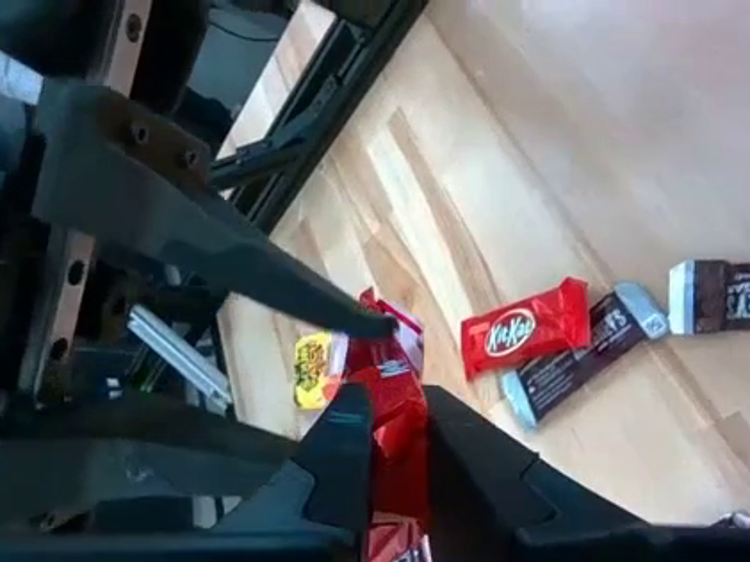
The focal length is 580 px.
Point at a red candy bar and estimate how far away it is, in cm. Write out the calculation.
Position in the image: (540, 327)
Edge pixels: (518, 301), (534, 356)
Span in pixels = √((534 - 518)² + (356 - 301)²) = 57 px
Real span ≈ 3.0 cm
Distance from the camera = focal length × real span / span in pixels = 580 × 3.0 / 57 = 30.5 cm
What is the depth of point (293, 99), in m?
0.536
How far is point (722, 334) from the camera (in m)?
0.241
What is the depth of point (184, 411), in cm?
15.5
